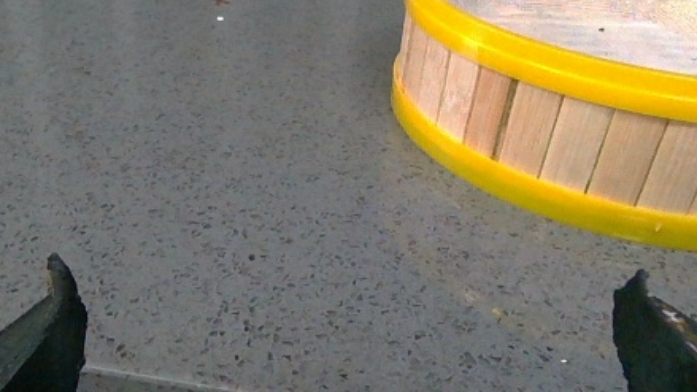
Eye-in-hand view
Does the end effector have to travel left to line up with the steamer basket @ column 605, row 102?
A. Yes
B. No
B

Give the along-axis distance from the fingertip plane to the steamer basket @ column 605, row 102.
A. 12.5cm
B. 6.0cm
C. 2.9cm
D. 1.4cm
A

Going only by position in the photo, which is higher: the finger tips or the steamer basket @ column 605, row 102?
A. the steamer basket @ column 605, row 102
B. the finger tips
A

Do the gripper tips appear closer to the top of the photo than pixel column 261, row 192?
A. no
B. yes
A

